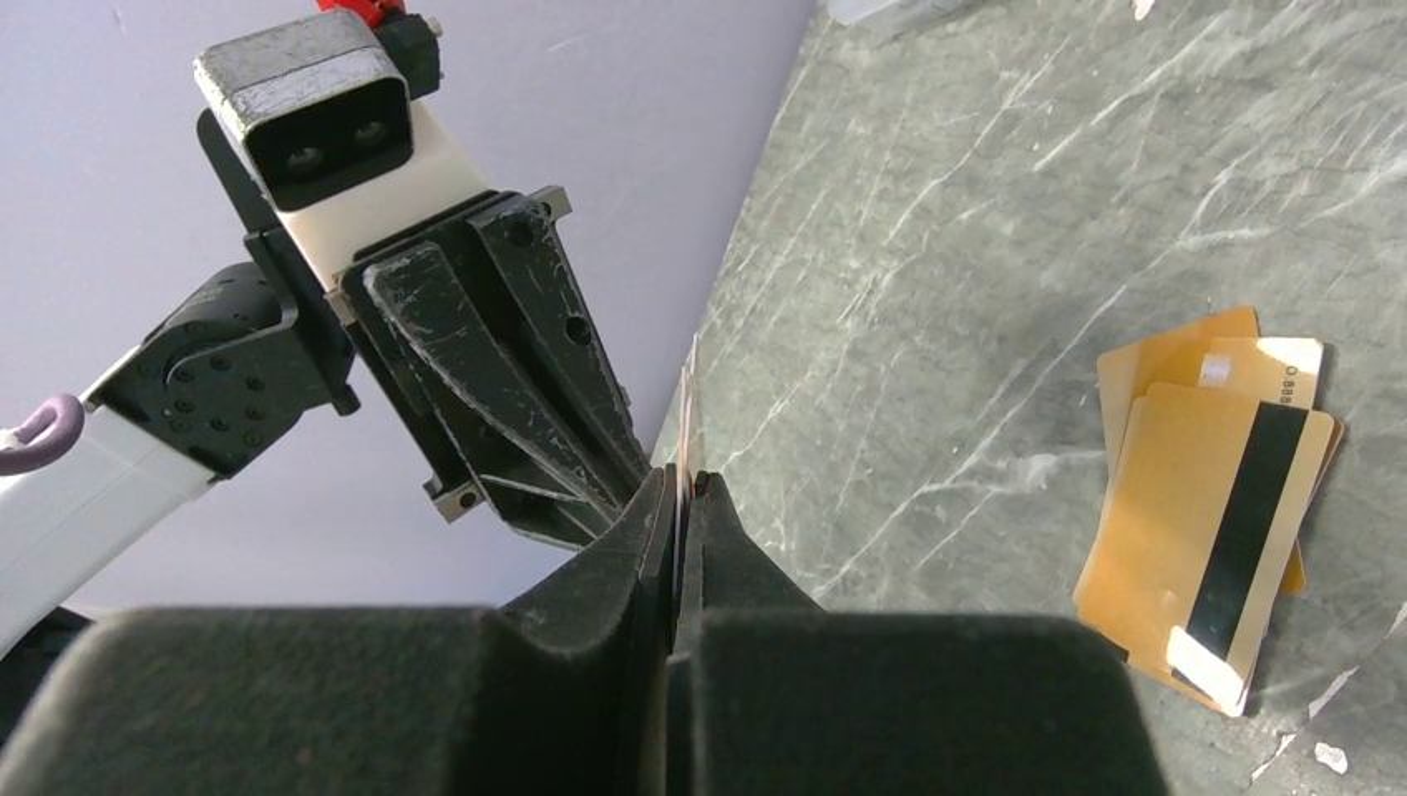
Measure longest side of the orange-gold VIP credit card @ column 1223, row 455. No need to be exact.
About 89 mm.

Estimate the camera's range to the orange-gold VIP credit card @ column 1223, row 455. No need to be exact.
Its depth is about 212 mm.

